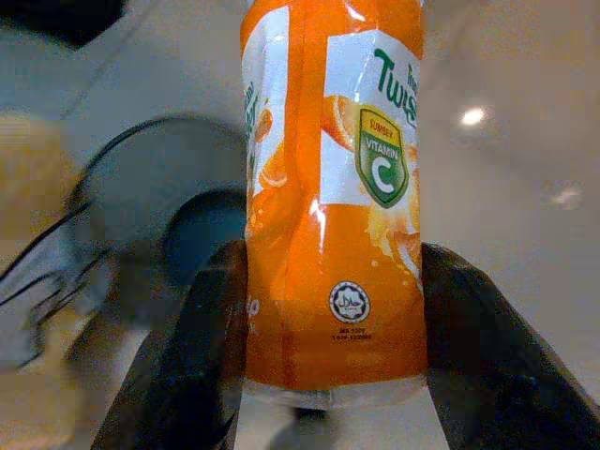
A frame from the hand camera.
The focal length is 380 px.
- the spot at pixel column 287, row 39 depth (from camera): 9 centimetres
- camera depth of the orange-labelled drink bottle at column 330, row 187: 8 centimetres
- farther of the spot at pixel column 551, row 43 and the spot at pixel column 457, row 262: the spot at pixel column 551, row 43
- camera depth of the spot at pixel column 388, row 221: 8 centimetres
